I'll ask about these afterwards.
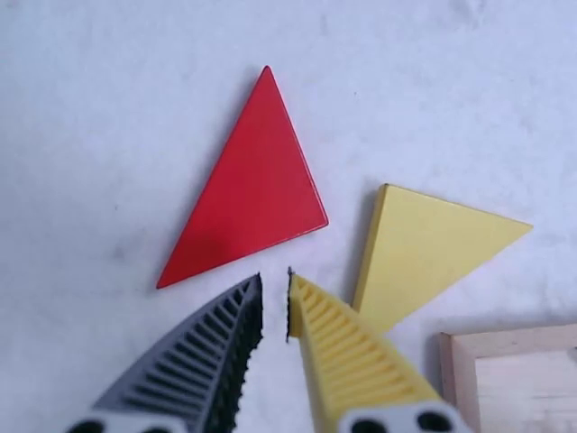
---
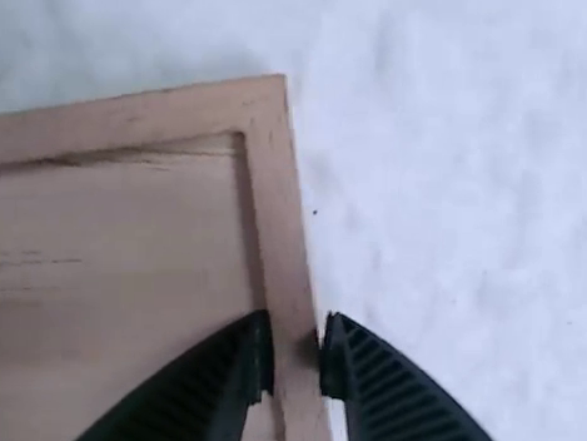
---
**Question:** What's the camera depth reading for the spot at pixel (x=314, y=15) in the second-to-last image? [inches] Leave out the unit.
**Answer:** 6.7

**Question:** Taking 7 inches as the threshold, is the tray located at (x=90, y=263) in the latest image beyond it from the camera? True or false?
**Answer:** false

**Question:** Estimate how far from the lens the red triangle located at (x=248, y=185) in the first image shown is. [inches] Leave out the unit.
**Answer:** 5.9

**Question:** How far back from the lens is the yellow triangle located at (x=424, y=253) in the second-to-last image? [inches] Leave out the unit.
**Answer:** 6.2

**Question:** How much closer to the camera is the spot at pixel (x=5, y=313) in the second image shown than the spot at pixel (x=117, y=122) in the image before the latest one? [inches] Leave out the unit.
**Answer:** 0.9

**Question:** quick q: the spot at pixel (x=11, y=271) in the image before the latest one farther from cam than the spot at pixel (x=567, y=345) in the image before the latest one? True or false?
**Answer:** false

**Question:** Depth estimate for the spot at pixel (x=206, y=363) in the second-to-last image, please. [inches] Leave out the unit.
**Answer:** 3.6

